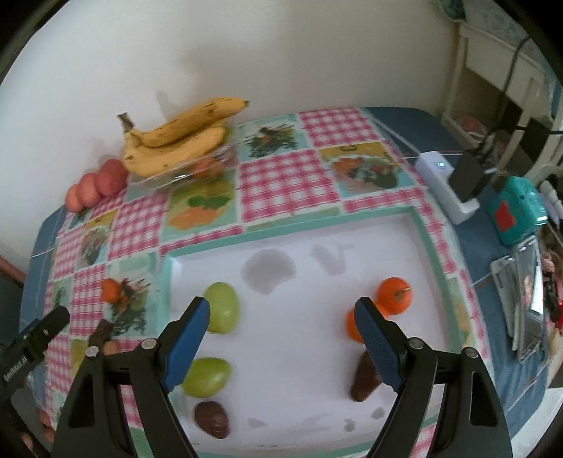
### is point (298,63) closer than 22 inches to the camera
yes

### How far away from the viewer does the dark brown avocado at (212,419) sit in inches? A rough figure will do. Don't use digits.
five inches

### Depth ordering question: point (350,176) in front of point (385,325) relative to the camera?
no

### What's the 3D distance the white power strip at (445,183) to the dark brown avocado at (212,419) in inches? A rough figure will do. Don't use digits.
fifteen inches

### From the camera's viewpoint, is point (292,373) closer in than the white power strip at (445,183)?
yes

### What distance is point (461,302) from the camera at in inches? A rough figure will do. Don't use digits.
seven inches

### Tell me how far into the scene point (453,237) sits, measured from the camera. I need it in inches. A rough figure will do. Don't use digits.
eight inches

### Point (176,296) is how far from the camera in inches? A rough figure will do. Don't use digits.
nine inches

